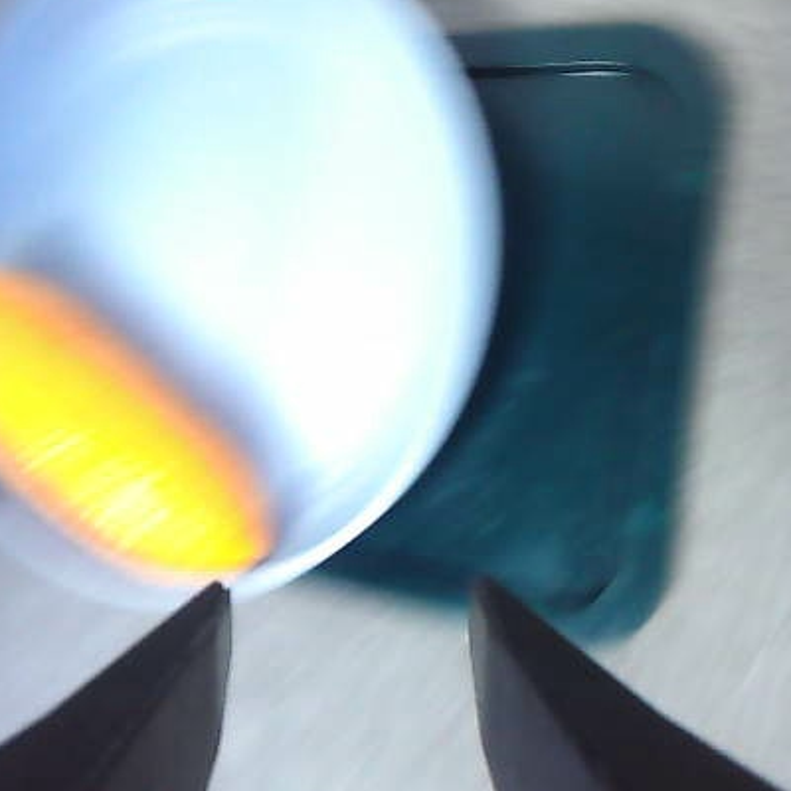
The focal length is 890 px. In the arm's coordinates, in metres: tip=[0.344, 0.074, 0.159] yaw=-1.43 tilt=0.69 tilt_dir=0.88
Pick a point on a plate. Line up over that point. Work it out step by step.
Plate: pixel (236, 182)
Going straight down, the gripper lands at: (582, 561)
Offset right in the picture ≈ -0.100 m
Offset up in the picture ≈ 0.112 m
Picture right, in the arm's axes = (cos(yaw), sin(yaw)) = (cos(-1.43), sin(-1.43)) = (0.140, -0.990)
Picture up, in the arm's axes = (-sin(yaw), cos(yaw)) = (0.990, 0.140)
Move = offset right * picture right + offset up * picture up = -0.100 * (0.140, -0.990) + 0.112 * (0.990, 0.140) = (0.097, 0.115) m
Goal = tip + move = (0.344, 0.074) + (0.097, 0.115) = (0.441, 0.189) m
Distance to move = sqrt(0.097^2 + 0.115^2) = 0.150 m
Lined up already (within 0.02 m)? 0.150 >= 0.02, so no
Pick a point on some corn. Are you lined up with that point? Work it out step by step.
Corn: pixel (78, 428)
Going straight down, the gripper lands at: (582, 561)
Offset right in the picture ≈ -0.127 m
Offset up in the picture ≈ 0.034 m
Picture right, in the arm's axes = (cos(yaw), sin(yaw)) = (cos(-1.43), sin(-1.43)) = (0.140, -0.990)
Picture up, in the arm's axes = (-sin(yaw), cos(yaw)) = (0.990, 0.140)
Move = offset right * picture right + offset up * picture up = -0.127 * (0.140, -0.990) + 0.034 * (0.990, 0.140) = (0.016, 0.130) m
Goal = tip + move = (0.344, 0.074) + (0.016, 0.130) = (0.360, 0.204) m
Distance to move = sqrt(0.016^2 + 0.130^2) = 0.131 m
Lined up (within 0.02 m)? 0.131 >= 0.02, so no
